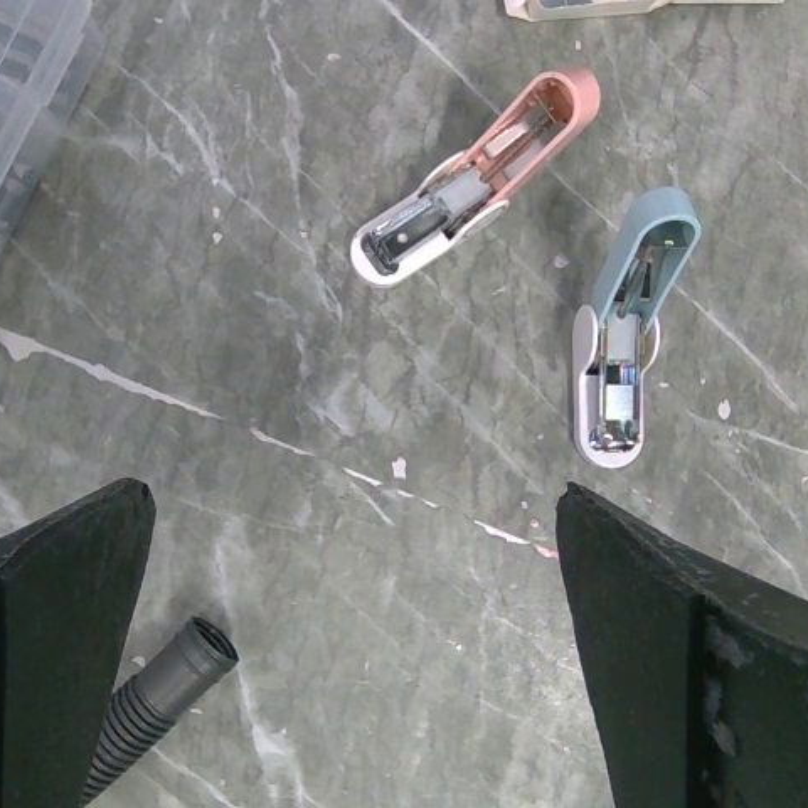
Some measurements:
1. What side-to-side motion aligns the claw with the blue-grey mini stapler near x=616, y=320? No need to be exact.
10cm to the right.
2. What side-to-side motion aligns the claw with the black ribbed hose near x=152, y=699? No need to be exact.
8cm to the left.
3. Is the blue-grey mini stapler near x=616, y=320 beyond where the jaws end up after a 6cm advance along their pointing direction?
Yes.
